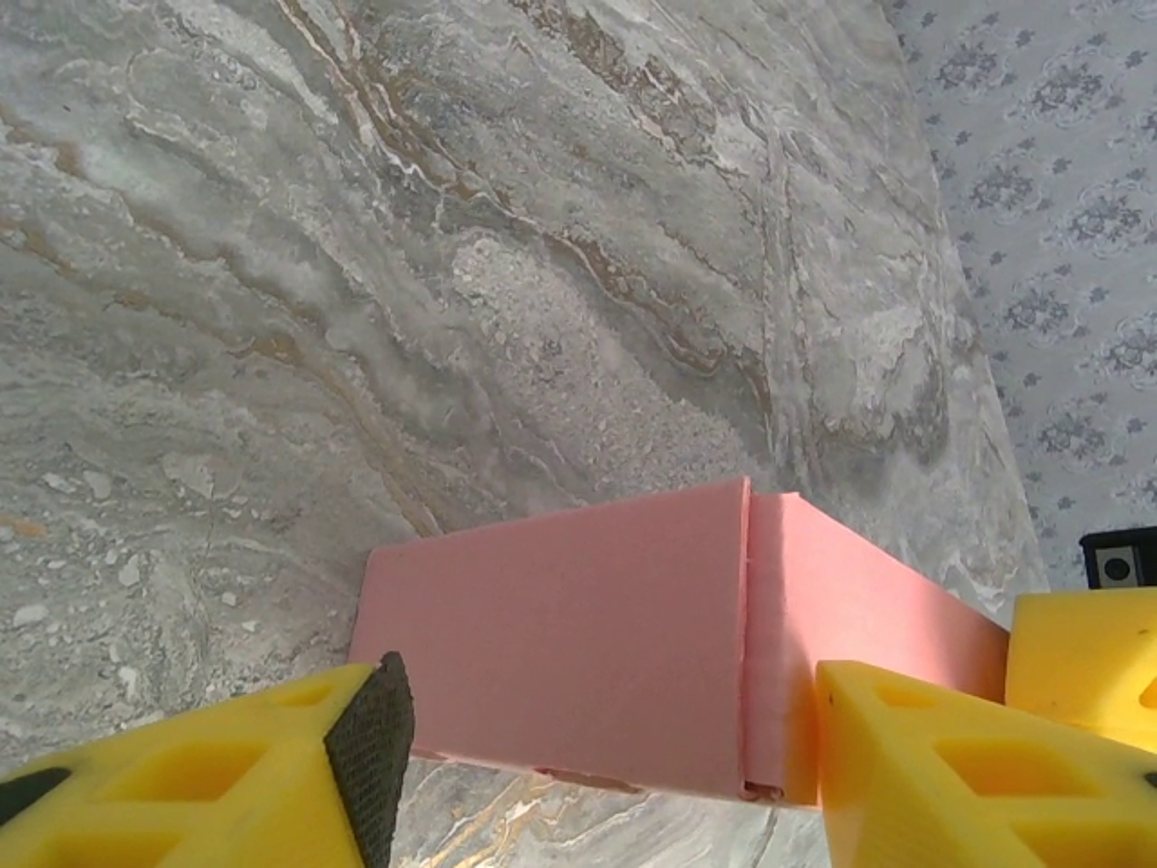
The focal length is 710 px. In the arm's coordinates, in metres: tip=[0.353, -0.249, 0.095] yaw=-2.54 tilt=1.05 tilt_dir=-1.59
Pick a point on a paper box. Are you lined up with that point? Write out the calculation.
Paper box: pixel (579, 633)
Where the gripper would land if lowered straight down: (320, 693)
Offset right in the picture ≈ 0.008 m
Offset up in the picture ≈ 0.009 m
Picture right, in the arm's axes = (cos(yaw), sin(yaw)) = (cos(-2.54), sin(-2.54)) = (-0.824, -0.566)
Picture up, in the arm's axes = (-sin(yaw), cos(yaw)) = (0.566, -0.824)
Move = offset right * picture right + offset up * picture up = 0.008 * (-0.824, -0.566) + 0.009 * (0.566, -0.824) = (-0.001, -0.012) m
New position = tip + move = (0.353, -0.249) + (-0.001, -0.012) = (0.352, -0.261) m
Length of the move = sqrt((-0.001)^2 + (-0.012)^2) = 0.012 m
Lined up (within 0.02 m)? 0.012 < 0.02, so yes
